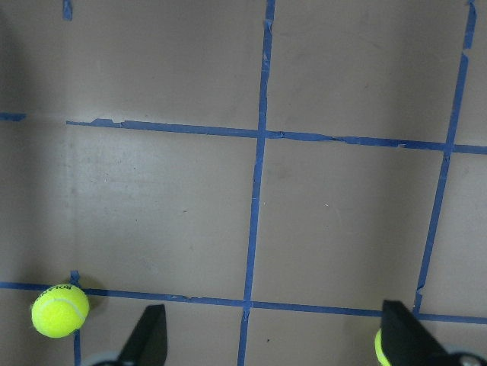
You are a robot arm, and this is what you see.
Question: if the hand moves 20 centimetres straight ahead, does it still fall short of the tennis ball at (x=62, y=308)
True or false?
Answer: True

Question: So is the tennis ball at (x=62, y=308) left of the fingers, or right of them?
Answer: The answer is left.

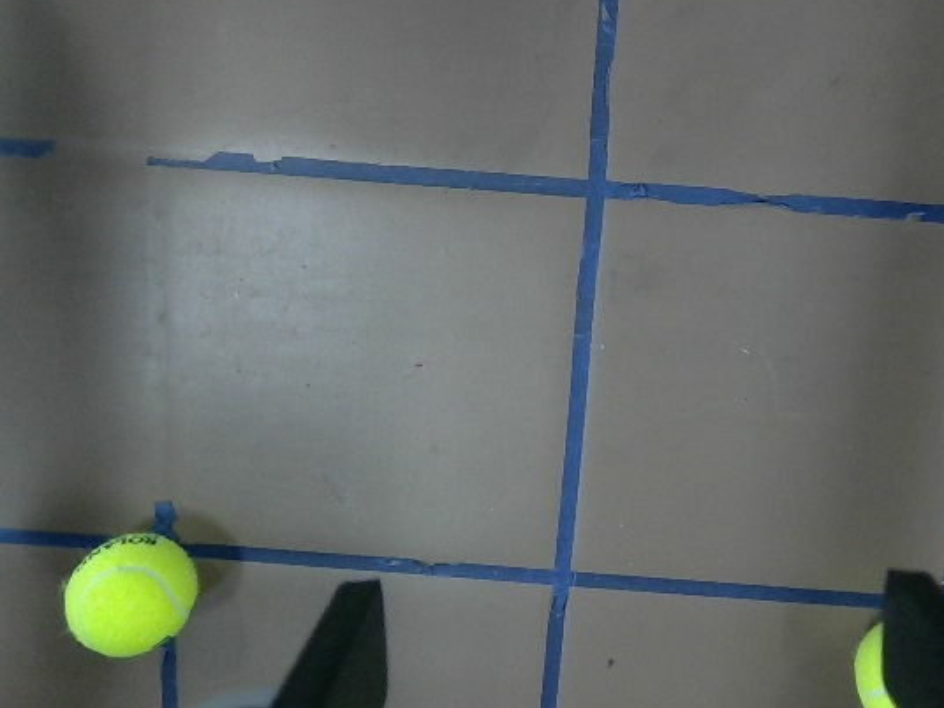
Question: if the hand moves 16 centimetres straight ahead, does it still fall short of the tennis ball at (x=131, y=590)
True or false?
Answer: True

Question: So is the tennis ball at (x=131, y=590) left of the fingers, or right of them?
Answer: The answer is left.

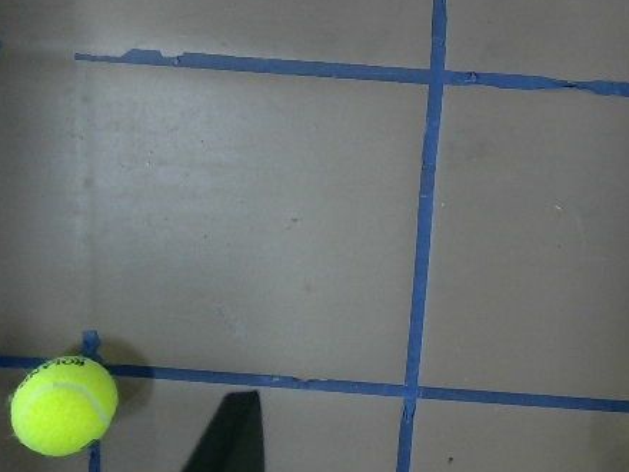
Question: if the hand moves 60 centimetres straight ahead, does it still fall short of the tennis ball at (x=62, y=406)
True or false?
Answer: False

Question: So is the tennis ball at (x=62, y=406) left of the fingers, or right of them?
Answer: The answer is left.

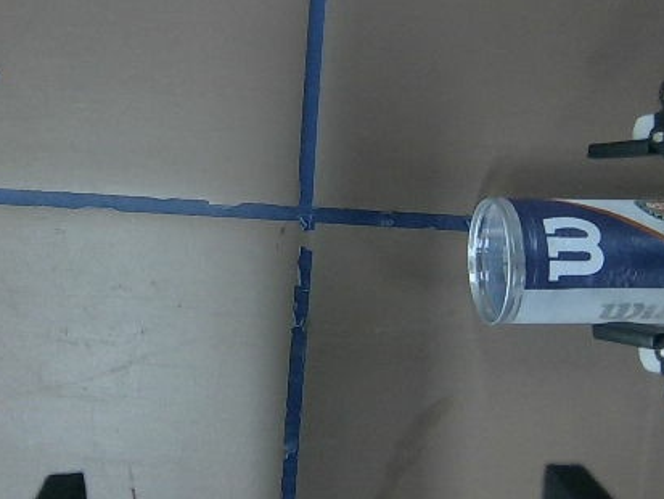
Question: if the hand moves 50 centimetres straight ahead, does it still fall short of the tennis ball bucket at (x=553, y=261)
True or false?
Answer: False

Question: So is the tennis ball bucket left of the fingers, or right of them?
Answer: The answer is right.

